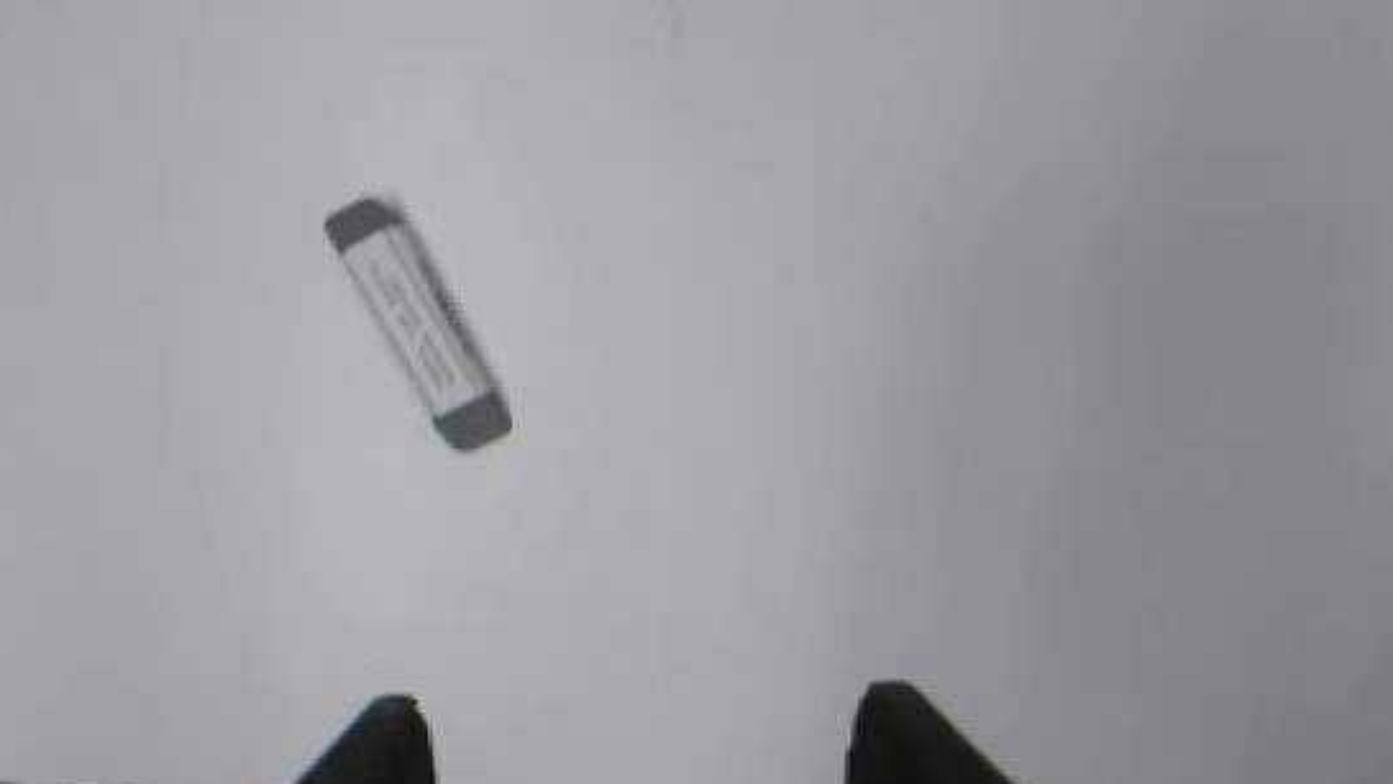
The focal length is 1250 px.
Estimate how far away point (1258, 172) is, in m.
0.281
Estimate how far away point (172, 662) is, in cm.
33.1
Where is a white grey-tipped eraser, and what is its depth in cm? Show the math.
Location: (416, 324)
Opposite edges: (354, 203), (490, 444)
Size in pixels = √((490 − 354)² + (444 − 203)²) = 277 px
Physical size ≈ 6.4 cm
Distance = focal length × physical size / size in pixels = 1250 × 6.4 / 277 = 28.9 cm
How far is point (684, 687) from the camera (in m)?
0.321
